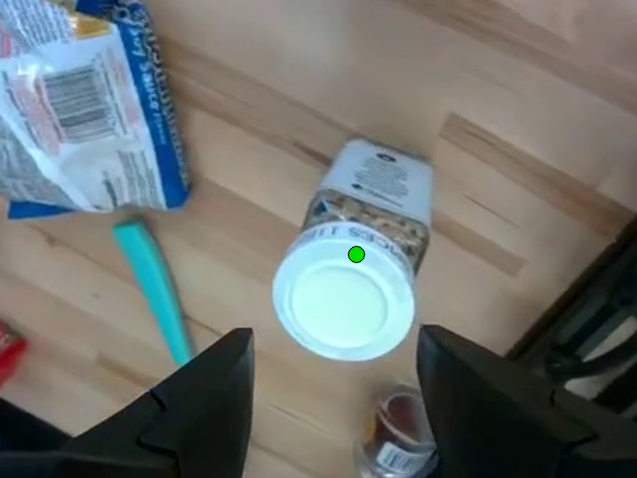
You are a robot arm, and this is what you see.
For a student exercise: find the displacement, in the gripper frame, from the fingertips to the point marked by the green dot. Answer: right: 6mm, up: 10mm and forward: 39mm
